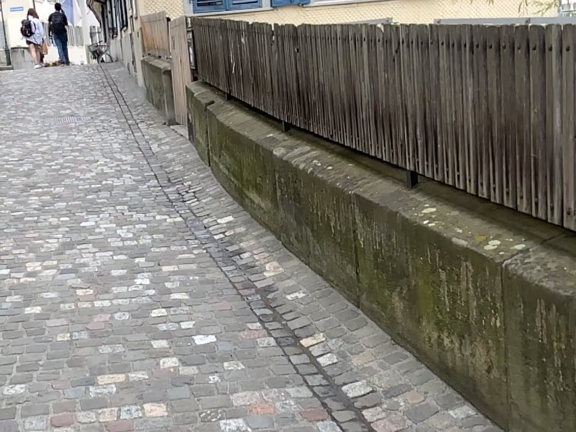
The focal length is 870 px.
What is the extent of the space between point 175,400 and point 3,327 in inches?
45.1

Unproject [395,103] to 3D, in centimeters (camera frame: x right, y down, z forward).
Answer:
(44, -46, 360)

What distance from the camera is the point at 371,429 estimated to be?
2958mm

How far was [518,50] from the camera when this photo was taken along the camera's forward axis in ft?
8.83

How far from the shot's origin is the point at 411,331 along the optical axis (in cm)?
341

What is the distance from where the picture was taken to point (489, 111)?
2887mm

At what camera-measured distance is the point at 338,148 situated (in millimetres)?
4329

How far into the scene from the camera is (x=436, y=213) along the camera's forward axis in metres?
3.18

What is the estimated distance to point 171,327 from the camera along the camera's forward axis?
3891 millimetres

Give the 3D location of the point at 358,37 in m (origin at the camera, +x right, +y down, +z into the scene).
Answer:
(0.32, -0.80, 3.92)

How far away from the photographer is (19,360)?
3.54 m

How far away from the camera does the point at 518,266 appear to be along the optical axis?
2.62 m

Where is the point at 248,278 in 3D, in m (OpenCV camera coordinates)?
(-0.21, 0.33, 4.51)
